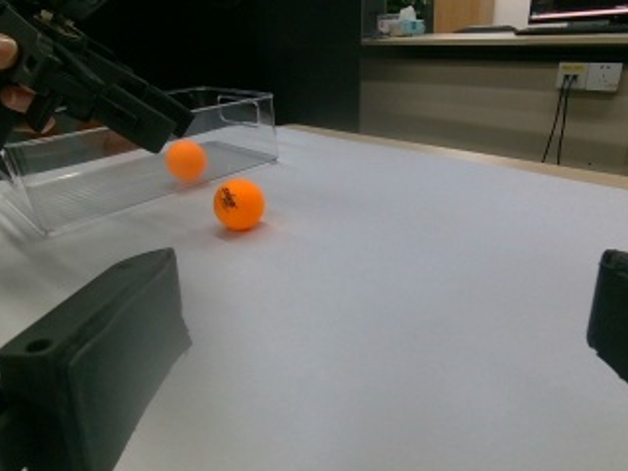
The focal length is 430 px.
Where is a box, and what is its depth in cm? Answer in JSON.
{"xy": [75, 175], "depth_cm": 34.6}
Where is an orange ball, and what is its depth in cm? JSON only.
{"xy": [240, 195], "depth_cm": 32.4}
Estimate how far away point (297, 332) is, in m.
0.226
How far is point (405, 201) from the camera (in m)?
0.379
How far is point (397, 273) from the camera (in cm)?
27.4
